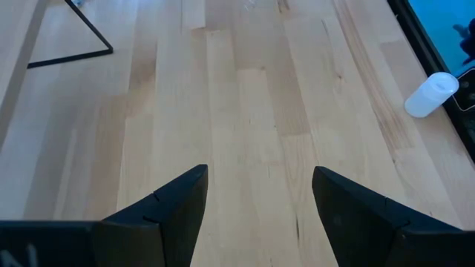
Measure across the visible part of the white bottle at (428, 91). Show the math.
True span ≈ 3.4 cm
Opposite edges: (421, 84), (440, 104)
Apparent span = √((440 - 421)² + (104 - 84)²) = 28 px
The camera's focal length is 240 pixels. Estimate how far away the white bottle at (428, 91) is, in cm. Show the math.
Distance = focal length × true span / apparent span = 240 × 3.4 / 28 = 29.1 cm
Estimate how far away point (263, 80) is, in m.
0.386
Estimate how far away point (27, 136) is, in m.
0.397
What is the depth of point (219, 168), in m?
0.336
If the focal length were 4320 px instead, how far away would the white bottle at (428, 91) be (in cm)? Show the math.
Distance = focal length × true span / apparent span = 4320 × 3.4 / 28 = 524.6 cm
